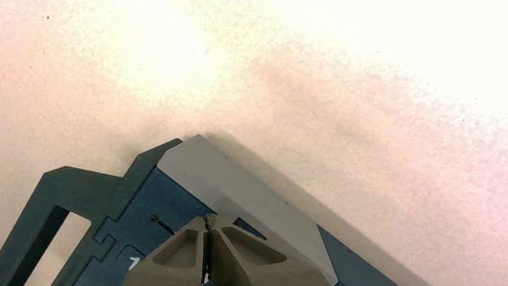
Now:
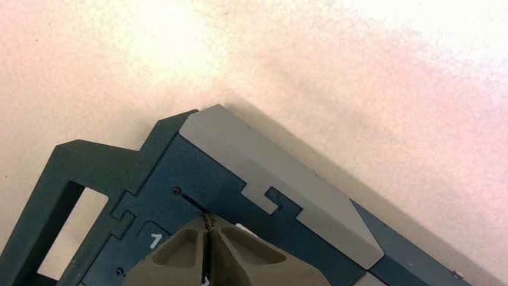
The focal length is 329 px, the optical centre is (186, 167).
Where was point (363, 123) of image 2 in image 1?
[331, 156]
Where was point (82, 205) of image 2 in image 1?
[69, 223]
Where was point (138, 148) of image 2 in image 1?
[122, 174]
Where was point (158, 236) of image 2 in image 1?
[136, 259]
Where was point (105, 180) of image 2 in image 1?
[88, 206]
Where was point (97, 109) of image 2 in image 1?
[86, 133]
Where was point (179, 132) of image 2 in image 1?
[157, 165]
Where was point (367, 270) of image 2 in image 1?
out of view
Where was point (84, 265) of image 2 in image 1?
[67, 284]
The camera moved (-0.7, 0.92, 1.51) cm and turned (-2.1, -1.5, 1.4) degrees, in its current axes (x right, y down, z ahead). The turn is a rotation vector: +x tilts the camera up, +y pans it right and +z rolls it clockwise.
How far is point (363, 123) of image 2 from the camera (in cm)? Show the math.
Same point in image 1: (331, 156)
Lens distortion: small
Corrected for the turn = (331, 156) rotated by (2.1, 1.5, -1.4) degrees = (341, 140)
Parallax in x = 341 - 363 = -22 px
Pixels from centre = 341 - 186 = 155 px
Depth = (focal length * move right - pixels from centre * move ahead) / parallax = (329 * (-0.7) - 155 * 1.51) / (-22) = (-230.3 - 234.05) / (-22) = -464.35 / (-22) = 21.1 cm
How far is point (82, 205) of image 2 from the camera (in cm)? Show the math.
Same point in image 1: (69, 223)
Lens distortion: small
Corrected for the turn = (69, 223) rotated by (2.1, 1.5, -1.4) degrees = (80, 213)
Parallax in y = 213 - 205 = 8 px, too small to triangulate
Depth by eye ~ 26.9 cm
